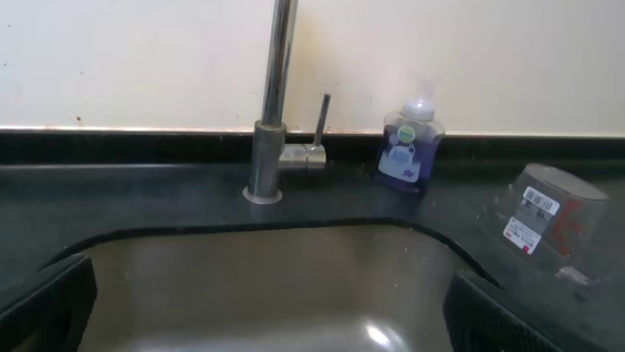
Question: The soap bottle: how wide? Give it in mm.
Answer: 74mm or so.

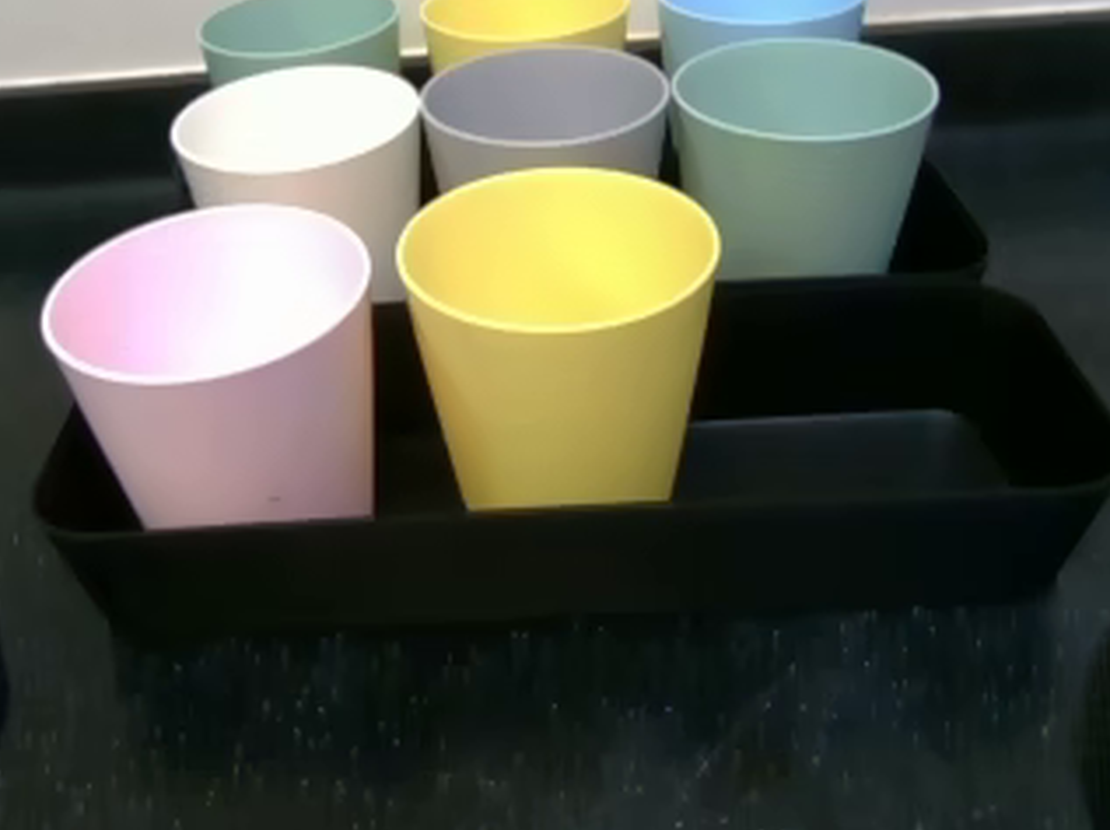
Question: The pink cup at (x=204, y=320): how wide? Give it in mm.
Answer: 65mm or so.

